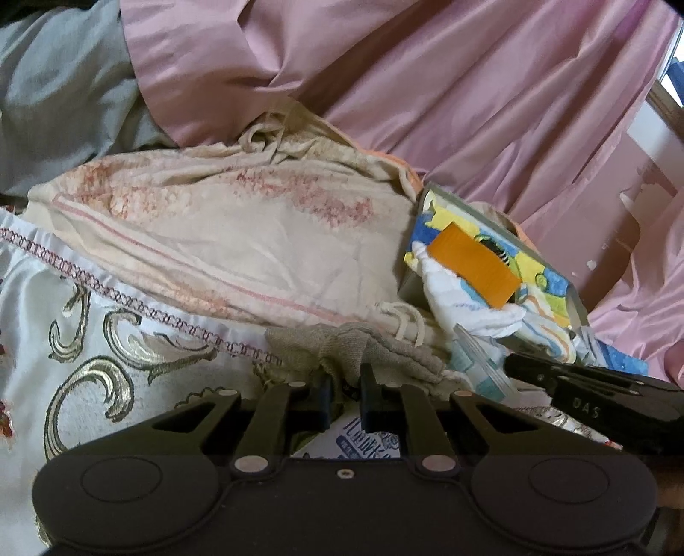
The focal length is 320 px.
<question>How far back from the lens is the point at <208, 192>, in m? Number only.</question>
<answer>0.296</answer>
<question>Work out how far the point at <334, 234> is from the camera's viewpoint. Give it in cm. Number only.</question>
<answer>35.5</answer>
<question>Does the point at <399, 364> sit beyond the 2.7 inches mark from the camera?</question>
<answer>yes</answer>
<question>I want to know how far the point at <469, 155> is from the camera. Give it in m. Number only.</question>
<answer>0.479</answer>
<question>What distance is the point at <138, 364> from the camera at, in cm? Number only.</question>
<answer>15.0</answer>
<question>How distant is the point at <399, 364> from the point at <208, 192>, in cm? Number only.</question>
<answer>26.0</answer>
